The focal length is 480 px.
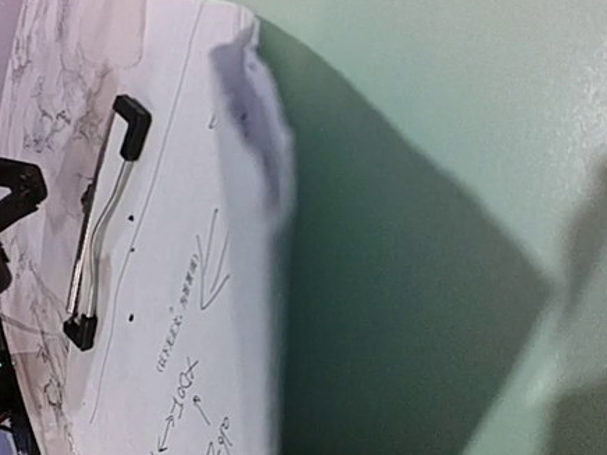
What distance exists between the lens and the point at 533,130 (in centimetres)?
6.2

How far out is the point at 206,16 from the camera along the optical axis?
0.12 metres

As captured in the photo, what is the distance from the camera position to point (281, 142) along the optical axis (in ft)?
0.31

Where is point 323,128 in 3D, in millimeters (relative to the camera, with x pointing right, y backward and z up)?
(4, -92, 19)

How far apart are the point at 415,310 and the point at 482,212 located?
1.9 centimetres

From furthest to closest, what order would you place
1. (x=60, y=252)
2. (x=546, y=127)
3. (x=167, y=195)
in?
(x=60, y=252)
(x=167, y=195)
(x=546, y=127)

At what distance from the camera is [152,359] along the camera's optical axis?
131 mm

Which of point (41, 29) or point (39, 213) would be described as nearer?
point (39, 213)

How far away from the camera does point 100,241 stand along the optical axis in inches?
6.21

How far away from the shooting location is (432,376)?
7.2 centimetres

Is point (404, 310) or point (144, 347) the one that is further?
point (144, 347)

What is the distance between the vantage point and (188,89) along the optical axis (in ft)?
0.39

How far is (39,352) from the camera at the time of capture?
0.814 ft

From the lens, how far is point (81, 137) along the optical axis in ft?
0.65

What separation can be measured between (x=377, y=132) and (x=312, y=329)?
0.04 meters

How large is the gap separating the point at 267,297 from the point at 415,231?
0.03m

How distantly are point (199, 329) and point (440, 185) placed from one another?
0.227 ft

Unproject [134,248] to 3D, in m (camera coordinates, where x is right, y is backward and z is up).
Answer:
(-0.051, -0.138, -0.006)

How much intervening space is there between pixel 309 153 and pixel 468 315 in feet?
0.15

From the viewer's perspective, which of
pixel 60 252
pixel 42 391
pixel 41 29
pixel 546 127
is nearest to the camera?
pixel 546 127

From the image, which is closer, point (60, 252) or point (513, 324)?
point (513, 324)

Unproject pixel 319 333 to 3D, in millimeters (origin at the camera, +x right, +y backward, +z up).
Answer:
(3, -90, -20)

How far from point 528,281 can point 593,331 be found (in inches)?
0.47
